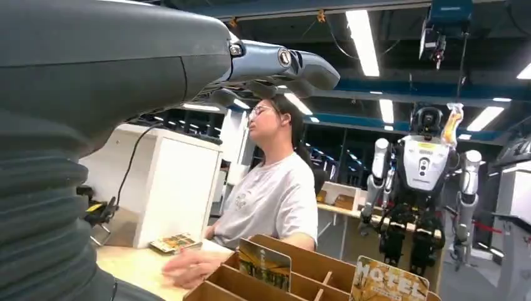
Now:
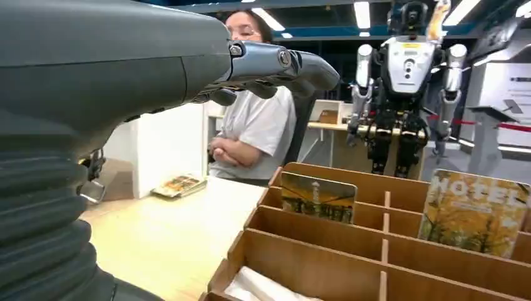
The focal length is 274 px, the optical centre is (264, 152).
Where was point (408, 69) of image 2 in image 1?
[423, 167]
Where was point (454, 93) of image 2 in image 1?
[472, 197]
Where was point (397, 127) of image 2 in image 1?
[412, 223]
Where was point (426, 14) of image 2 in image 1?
[440, 119]
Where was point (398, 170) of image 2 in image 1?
[412, 269]
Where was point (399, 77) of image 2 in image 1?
[414, 173]
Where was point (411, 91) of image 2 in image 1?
[426, 188]
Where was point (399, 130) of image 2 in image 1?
[413, 226]
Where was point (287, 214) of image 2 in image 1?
[240, 275]
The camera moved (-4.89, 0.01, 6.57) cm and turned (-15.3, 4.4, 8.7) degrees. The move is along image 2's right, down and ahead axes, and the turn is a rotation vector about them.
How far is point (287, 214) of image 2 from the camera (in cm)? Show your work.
Same point in image 1: (240, 275)
Lens distortion: small
With the camera's turn undone = (240, 275) rotated by (15.3, -4.4, -8.7) degrees = (234, 199)
Disparity in x = 234 - 287 = -53 px
Pixels from centre = 234 - 264 = -30 px
Depth = (focal length × move right - pixels from centre × move ahead) / disparity = (274 × (-4.89) - (-30) × 6.57) / (-53) = (-1339.86 - (-197.1)) / (-53) = -1142.76 / (-53) = 21.6 cm
